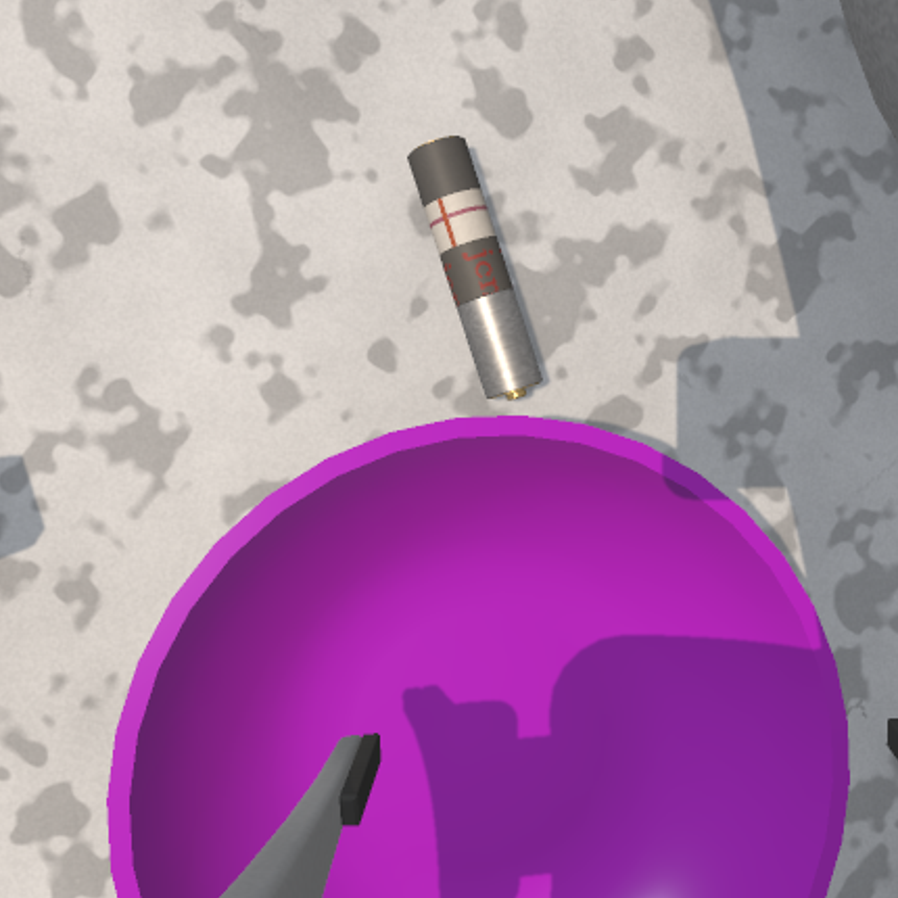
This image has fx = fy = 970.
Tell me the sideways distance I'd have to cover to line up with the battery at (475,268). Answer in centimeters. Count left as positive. 2.4
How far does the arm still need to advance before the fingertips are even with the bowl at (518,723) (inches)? 1.2
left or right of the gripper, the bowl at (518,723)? left
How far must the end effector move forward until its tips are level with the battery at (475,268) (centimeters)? 3.7
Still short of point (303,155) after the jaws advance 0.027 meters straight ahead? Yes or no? yes
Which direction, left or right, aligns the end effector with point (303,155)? left
